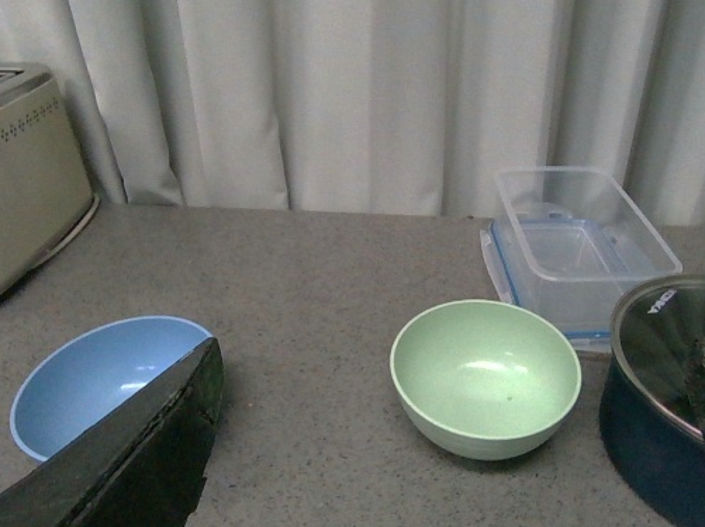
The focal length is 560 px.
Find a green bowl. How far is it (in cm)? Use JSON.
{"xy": [486, 374], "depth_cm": 44.4}
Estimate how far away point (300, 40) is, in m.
0.59
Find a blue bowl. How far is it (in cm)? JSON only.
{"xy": [104, 366], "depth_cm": 42.4}
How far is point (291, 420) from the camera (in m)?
0.42
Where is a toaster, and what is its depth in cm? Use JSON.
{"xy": [20, 194], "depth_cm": 55.4}
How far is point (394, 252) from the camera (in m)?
0.62
